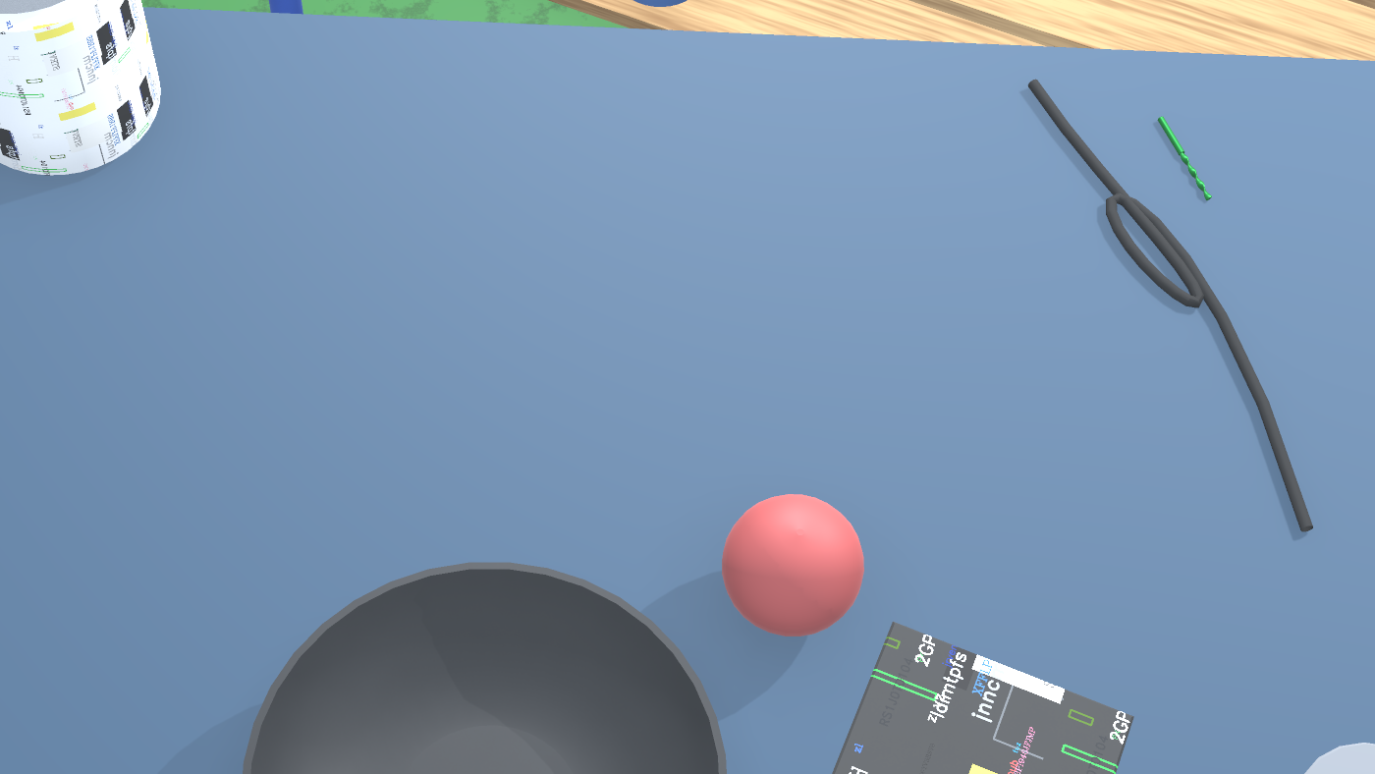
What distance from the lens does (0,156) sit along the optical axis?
3.152 ft

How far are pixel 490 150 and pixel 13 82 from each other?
212 mm

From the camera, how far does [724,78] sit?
102.5cm

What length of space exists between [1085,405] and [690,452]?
0.176 metres

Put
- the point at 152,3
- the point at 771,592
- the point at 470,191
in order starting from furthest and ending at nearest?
the point at 152,3 → the point at 470,191 → the point at 771,592

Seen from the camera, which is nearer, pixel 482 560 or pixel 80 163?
pixel 482 560

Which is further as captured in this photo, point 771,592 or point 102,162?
point 102,162

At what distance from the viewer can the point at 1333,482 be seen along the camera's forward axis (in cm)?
92.8

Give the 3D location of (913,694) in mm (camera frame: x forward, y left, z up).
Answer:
(638, -67, -91)

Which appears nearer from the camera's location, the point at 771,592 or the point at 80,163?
the point at 771,592

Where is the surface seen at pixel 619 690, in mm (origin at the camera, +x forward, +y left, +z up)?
(840, 27, -118)

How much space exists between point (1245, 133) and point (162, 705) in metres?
0.563

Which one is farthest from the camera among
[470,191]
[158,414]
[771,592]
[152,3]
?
[152,3]

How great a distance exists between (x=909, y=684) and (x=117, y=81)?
48.6 centimetres

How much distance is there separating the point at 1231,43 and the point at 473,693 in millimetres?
1139

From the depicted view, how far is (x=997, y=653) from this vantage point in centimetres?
87.6

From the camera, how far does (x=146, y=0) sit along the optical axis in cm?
194.2

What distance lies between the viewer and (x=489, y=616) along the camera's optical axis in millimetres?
846

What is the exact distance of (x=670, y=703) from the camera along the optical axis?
2.714 feet

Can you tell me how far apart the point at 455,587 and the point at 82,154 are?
0.280 metres

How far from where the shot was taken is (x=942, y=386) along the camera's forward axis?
37.06 inches

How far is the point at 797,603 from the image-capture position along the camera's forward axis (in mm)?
834

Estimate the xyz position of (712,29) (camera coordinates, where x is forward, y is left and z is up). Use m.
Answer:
(1.944, -0.023, 0.323)
